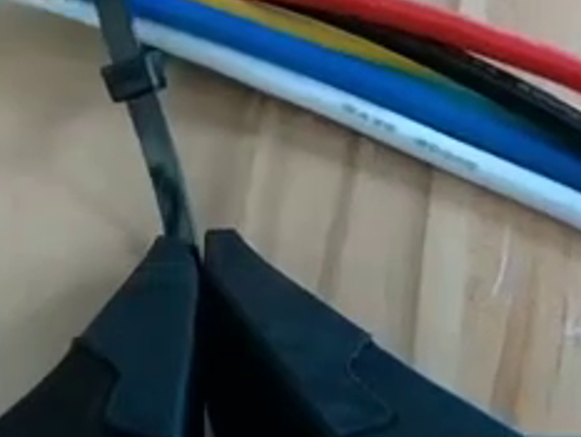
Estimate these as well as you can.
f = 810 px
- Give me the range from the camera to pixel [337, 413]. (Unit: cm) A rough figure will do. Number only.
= 6
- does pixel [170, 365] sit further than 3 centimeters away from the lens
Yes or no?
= yes
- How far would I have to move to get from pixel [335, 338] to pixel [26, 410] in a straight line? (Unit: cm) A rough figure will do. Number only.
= 3
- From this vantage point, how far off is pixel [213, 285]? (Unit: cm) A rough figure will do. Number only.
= 9
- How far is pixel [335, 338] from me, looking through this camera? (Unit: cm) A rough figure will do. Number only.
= 8
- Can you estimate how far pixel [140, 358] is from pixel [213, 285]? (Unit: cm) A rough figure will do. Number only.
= 2
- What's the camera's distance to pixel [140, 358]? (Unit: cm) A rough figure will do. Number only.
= 7
